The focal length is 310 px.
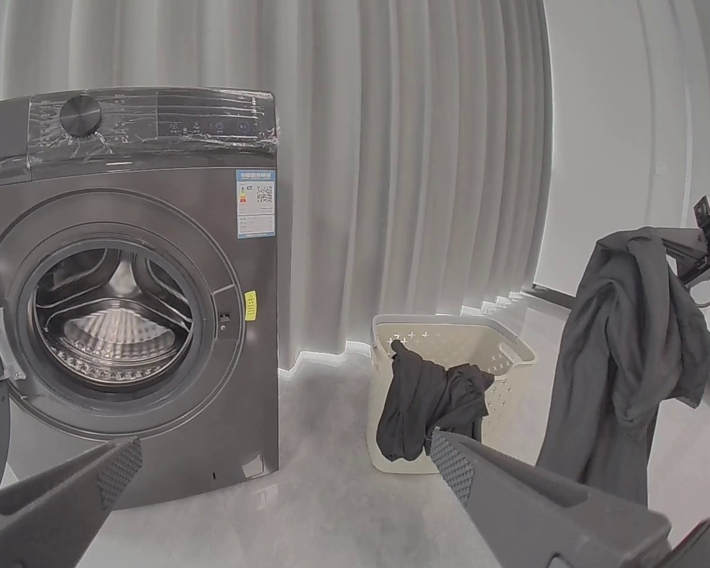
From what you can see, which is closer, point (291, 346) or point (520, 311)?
point (291, 346)

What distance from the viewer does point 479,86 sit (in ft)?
4.447

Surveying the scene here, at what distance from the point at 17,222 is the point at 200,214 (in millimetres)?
277

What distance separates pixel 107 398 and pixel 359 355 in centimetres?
100.9

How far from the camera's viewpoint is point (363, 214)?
1184 mm

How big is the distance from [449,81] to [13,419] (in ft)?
5.847

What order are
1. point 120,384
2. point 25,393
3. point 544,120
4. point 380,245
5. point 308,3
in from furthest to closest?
point 544,120 → point 380,245 → point 308,3 → point 120,384 → point 25,393

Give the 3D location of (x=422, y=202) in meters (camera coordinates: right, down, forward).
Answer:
(0.291, -0.337, 1.304)

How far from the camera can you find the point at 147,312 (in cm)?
65.6

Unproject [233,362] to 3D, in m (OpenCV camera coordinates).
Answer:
(-0.216, 0.145, 0.524)

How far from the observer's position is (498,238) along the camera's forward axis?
1832 millimetres

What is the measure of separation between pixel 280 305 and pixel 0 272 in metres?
0.824

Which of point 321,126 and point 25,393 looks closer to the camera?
point 25,393

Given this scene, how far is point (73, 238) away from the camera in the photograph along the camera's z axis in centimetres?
31.9

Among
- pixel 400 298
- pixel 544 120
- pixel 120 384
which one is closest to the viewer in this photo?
pixel 120 384

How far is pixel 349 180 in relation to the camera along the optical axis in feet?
3.448

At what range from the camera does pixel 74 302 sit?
0.536 meters

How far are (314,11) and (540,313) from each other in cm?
208.5

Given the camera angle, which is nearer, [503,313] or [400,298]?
[400,298]

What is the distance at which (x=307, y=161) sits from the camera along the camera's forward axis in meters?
0.984

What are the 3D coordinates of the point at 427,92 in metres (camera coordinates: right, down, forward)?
(0.325, -0.770, 1.159)

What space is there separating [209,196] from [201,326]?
21.9 centimetres

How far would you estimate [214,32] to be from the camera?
661mm
